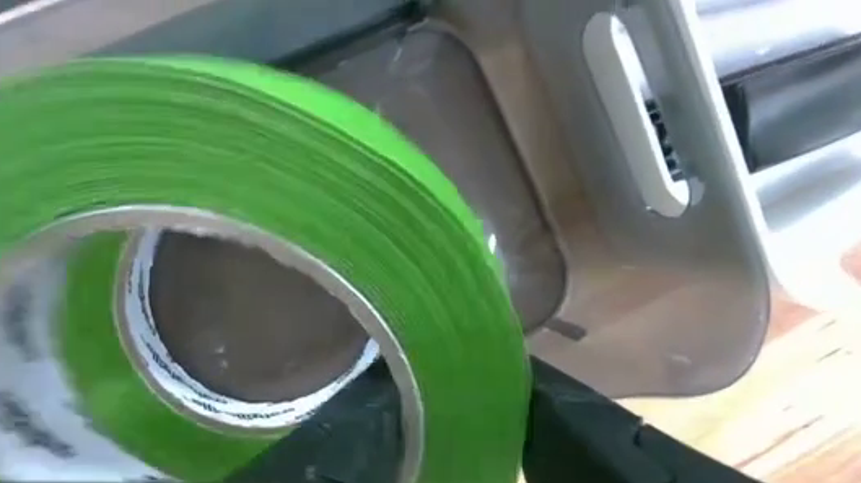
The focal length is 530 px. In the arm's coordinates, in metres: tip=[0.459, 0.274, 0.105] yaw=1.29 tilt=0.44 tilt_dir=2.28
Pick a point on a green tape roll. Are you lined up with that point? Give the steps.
Green tape roll: pixel (215, 135)
Going straight down, the gripper lands at: (458, 387)
Offset right in the image ≈ -0.045 m
Offset up in the image ≈ 0.042 m
Image right, in the arm's axes = (cos(yaw), sin(yaw)) = (cos(1.29), sin(1.29)) = (0.277, 0.961)
Image up, in the arm's axes = (-sin(yaw), cos(yaw)) = (-0.961, 0.277)
Move = offset right × image right + offset up × image up = -0.045 × (0.277, 0.961) + 0.042 × (-0.961, 0.277) = (-0.053, -0.032) m
New position = tip + move = (0.459, 0.274) + (-0.053, -0.032) = (0.406, 0.242) m
Length of the move = √((-0.053)² + (-0.032)²) = 0.062 m
Lined up (within 0.02 m)? 0.062 ≥ 0.02, so no
